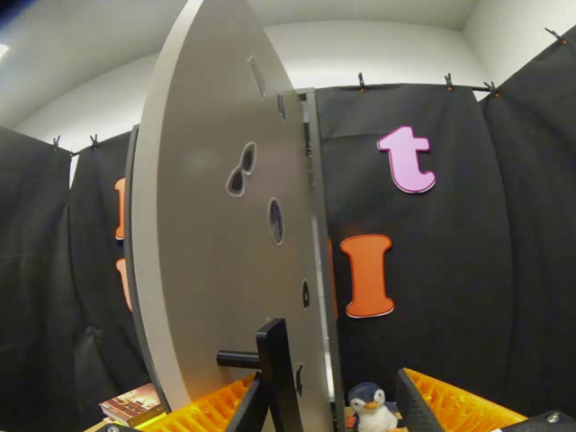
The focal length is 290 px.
Q: Is the spot at <367, 284> or is the small penguin plush seen at <373, 418> the farther one from the camera?
A: spot at <367, 284>
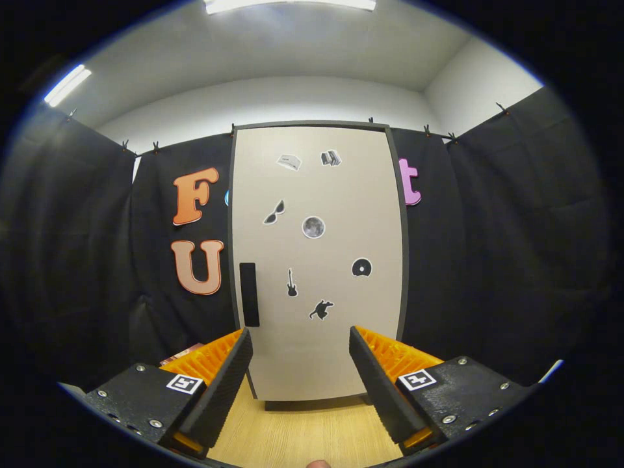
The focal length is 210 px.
Q: Is the spot at <157, 165> or is the spot at <268, 119> the farther one from the camera?
A: spot at <268, 119>
